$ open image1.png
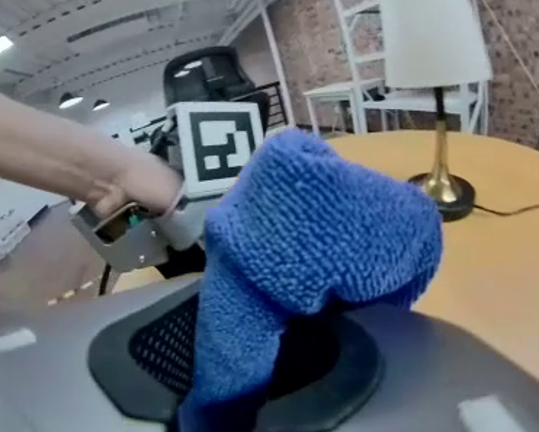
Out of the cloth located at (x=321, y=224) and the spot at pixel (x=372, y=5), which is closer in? cloth located at (x=321, y=224)
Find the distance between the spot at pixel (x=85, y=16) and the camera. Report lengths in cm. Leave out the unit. 156.7
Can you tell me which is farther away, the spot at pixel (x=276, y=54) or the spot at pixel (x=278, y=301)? spot at pixel (x=276, y=54)
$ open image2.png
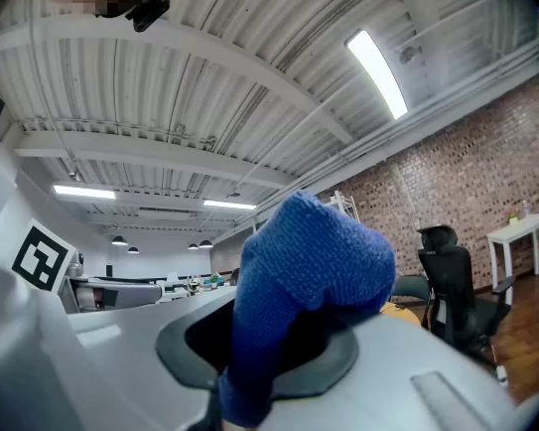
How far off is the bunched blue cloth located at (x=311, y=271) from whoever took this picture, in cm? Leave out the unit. 6.3
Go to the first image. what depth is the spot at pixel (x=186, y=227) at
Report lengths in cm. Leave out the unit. 14.1
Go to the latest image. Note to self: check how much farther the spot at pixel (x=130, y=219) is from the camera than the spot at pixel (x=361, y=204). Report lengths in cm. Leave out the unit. 121.7
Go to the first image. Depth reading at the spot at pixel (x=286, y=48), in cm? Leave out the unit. 289.7
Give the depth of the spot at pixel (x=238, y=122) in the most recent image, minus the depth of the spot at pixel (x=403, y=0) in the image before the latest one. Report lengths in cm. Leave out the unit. 159.0
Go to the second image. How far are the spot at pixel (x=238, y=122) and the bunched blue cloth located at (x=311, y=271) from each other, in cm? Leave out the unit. 215.3
